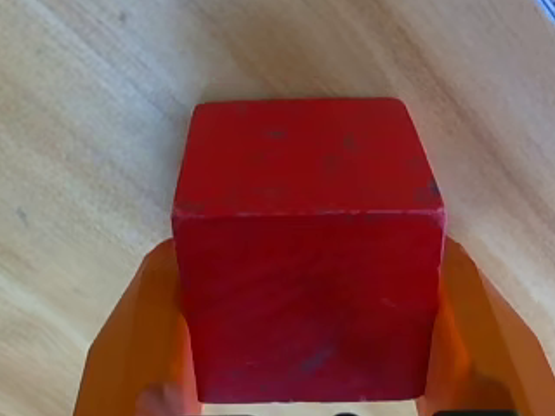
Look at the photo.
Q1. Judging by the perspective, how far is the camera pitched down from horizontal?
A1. About 57°.

